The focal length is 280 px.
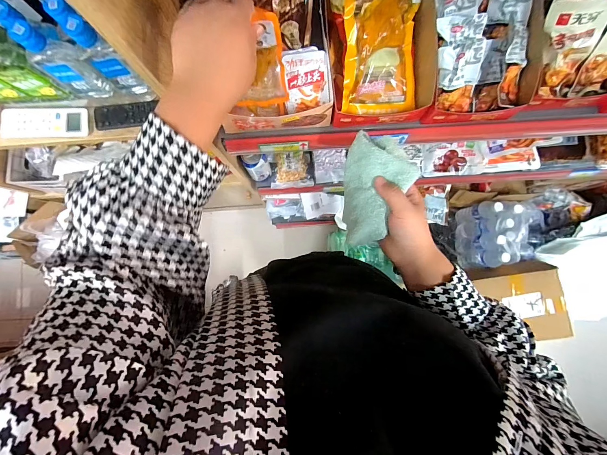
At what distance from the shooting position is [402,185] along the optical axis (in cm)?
36.3

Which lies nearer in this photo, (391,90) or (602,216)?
(391,90)

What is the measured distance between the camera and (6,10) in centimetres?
34.5

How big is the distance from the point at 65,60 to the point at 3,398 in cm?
44.7

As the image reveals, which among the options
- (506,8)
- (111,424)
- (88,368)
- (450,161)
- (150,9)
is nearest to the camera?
(111,424)

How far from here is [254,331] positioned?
22.7 centimetres

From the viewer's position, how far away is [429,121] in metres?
0.48

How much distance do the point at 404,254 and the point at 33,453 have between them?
0.35 m

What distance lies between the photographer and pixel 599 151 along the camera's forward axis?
0.84 meters

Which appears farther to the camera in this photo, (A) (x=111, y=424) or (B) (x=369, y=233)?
(B) (x=369, y=233)

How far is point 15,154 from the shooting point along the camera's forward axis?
0.73m

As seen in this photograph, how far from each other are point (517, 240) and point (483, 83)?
28.56 inches

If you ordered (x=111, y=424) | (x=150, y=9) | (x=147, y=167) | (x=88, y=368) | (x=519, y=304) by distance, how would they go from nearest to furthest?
1. (x=111, y=424)
2. (x=88, y=368)
3. (x=147, y=167)
4. (x=150, y=9)
5. (x=519, y=304)

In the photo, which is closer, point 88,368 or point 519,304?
point 88,368

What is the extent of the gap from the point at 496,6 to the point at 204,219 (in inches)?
50.16

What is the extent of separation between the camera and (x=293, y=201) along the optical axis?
109.2 cm

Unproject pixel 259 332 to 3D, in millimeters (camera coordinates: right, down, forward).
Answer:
(-35, 83, 226)

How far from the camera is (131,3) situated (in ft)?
0.95

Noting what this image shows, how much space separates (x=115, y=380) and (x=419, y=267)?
321mm

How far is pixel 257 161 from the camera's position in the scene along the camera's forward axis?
71.9cm

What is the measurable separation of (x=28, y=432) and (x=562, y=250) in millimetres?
1477

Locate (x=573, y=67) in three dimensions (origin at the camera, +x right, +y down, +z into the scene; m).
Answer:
(0.413, -0.245, 0.434)

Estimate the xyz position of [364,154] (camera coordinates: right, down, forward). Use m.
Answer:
(0.079, -0.095, 0.366)
